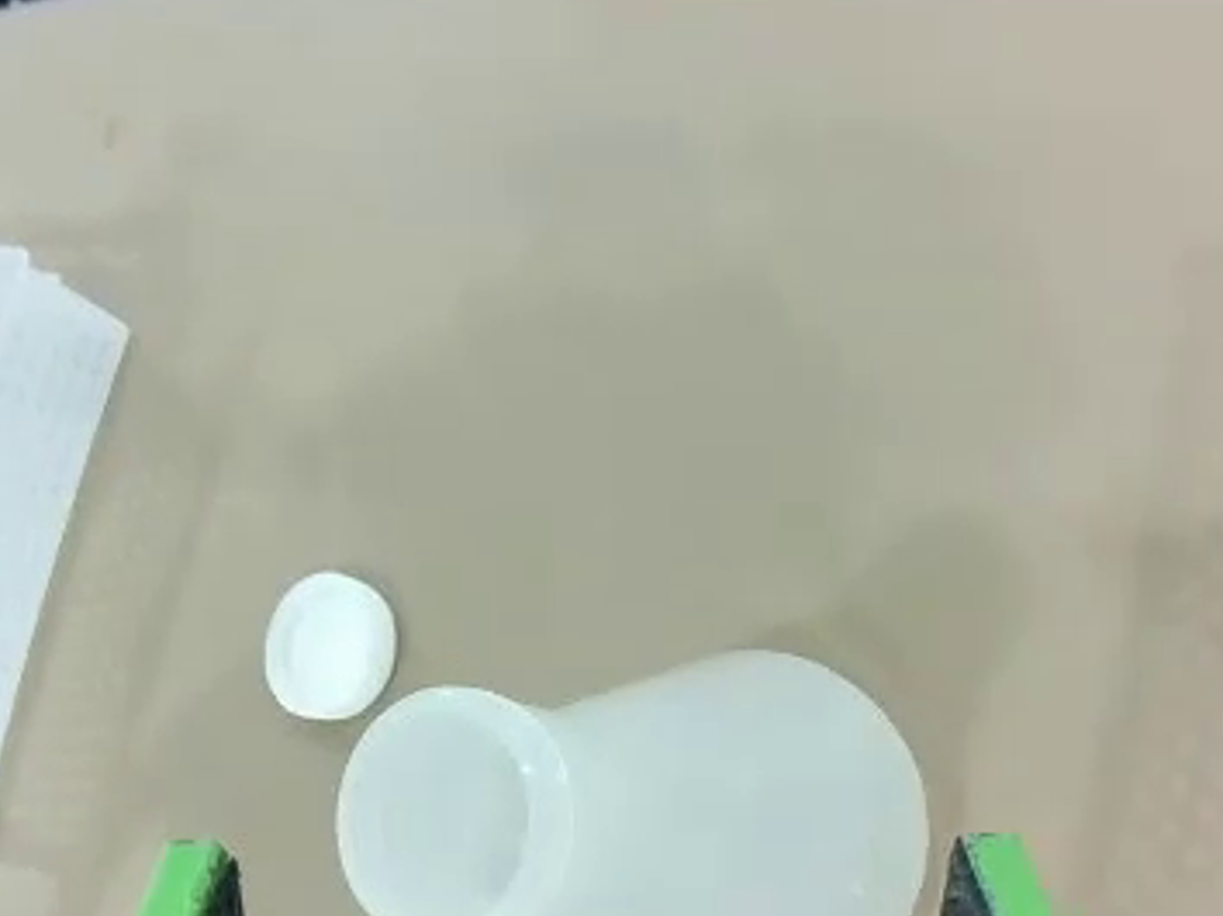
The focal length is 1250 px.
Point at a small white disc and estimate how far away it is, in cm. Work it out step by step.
Location: (326, 644)
Edge pixels: (329, 572), (329, 720)
Size in pixels = 720 − 572 = 148 px
Actual size ≈ 5.4 cm
Depth = focal length × actual size / size in pixels = 1250 × 5.4 / 148 = 45.6 cm
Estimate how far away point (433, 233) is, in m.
0.478
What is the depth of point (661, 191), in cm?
42.9
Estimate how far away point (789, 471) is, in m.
0.381
